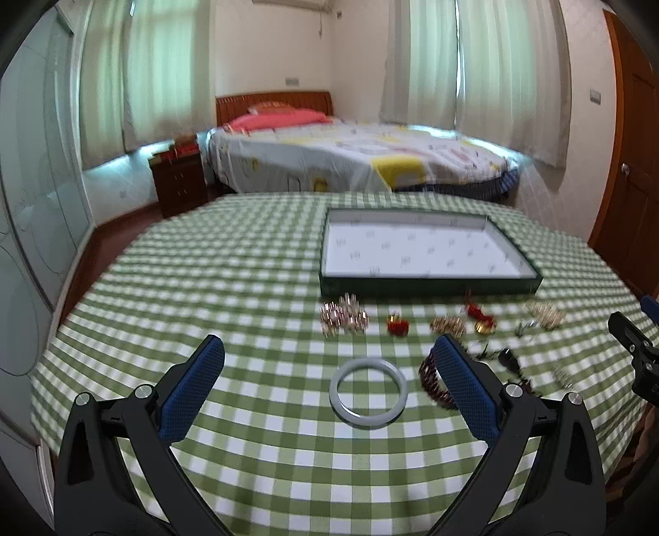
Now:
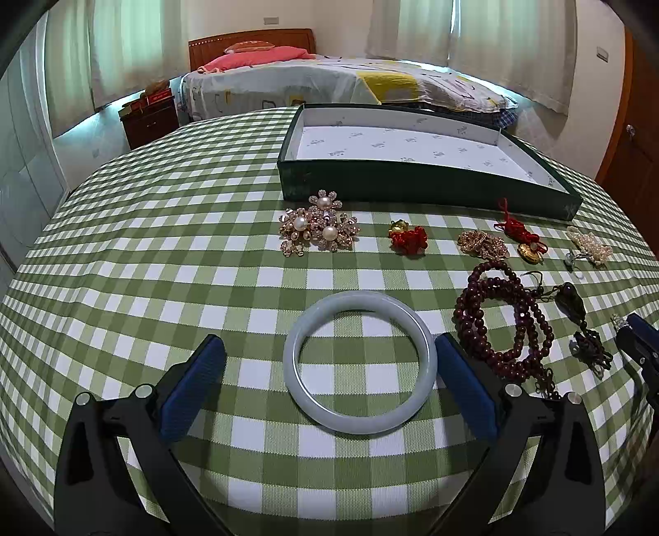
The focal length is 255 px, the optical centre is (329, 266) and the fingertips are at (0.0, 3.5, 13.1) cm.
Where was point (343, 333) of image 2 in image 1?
[358, 379]
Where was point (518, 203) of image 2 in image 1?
[482, 291]
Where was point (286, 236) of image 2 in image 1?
[325, 323]
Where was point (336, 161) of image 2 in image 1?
[356, 277]
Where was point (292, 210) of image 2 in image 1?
[328, 305]
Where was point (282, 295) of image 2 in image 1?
[324, 358]
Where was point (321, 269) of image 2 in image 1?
[346, 344]
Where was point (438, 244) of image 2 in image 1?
[417, 327]
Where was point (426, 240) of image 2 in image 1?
[408, 327]
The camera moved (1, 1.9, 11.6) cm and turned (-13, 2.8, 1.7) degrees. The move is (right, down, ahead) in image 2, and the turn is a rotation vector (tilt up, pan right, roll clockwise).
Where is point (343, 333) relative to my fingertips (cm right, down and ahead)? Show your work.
Match in image 1: (358, 379)
Lens distortion: too large to triangulate
Depth by eye ≈ 12.1 cm
Right of the camera = (x - centre x) · depth / focal length = (343 - 329) · 12.1 / 255 = 0.7 cm
Down from the camera = (y - centre y) · depth / focal length = (333 - 266) · 12.1 / 255 = 3.2 cm
From the fingertips = (right, down, depth) - fingertips = (0.7, 3.2, 12.1) - (0.0, 3.5, 13.1) = (0.7, -0.3, -1.0) cm
Between the fingers? yes
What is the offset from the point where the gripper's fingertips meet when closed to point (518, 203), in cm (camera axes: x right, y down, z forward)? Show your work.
Match in image 1: (482, 291)
Lens distortion: too large to triangulate
Depth by eye ≈ 18.8 cm
Right of the camera ≈ 18.0 cm
Down from the camera ≈ -6.0 cm
From the fingertips = (right, down, depth) - fingertips = (18.0, -6.0, 18.8) - (0.0, 3.5, 13.1) = (18.0, -9.5, 5.7) cm
Between the fingers? no
